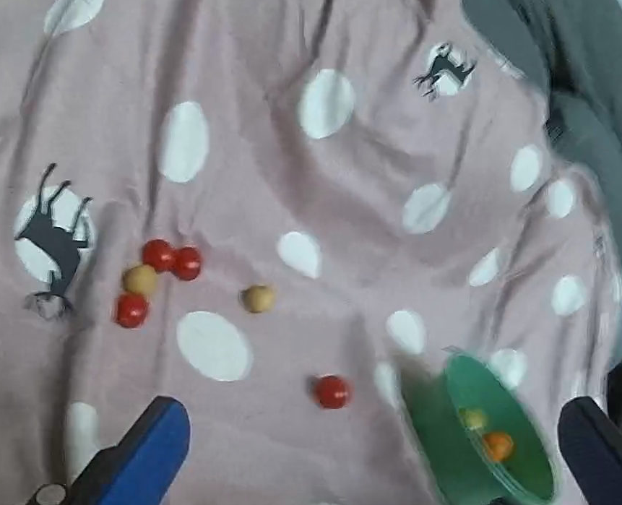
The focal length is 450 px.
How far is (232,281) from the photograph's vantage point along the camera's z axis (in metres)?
0.43

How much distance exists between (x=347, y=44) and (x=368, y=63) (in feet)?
0.11

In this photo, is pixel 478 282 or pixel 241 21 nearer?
pixel 241 21

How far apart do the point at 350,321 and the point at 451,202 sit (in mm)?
218

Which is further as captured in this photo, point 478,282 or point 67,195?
point 478,282

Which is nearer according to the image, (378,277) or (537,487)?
(537,487)

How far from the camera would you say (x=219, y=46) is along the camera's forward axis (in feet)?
1.27

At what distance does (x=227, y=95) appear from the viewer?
1.370ft

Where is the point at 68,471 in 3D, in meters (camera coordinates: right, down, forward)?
(-0.128, 0.106, 0.180)

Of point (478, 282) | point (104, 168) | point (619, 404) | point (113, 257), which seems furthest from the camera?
point (619, 404)

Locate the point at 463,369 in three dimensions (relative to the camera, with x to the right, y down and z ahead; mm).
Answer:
(182, 141, 498)

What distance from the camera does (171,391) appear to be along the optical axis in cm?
29.8

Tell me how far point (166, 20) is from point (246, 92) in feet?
0.37

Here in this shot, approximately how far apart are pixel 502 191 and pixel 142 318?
50.2 cm

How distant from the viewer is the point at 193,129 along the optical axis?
0.39 m

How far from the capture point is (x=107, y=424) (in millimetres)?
238

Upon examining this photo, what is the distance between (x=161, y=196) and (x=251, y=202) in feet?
0.38

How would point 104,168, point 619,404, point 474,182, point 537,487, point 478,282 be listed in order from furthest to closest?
point 619,404 > point 478,282 > point 474,182 > point 537,487 > point 104,168

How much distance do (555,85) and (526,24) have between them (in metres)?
0.17

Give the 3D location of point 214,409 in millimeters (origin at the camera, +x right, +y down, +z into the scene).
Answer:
(-75, 115, 311)

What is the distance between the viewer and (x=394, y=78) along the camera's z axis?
1.526 feet

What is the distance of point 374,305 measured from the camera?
23.20 inches

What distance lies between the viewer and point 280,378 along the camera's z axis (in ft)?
1.25
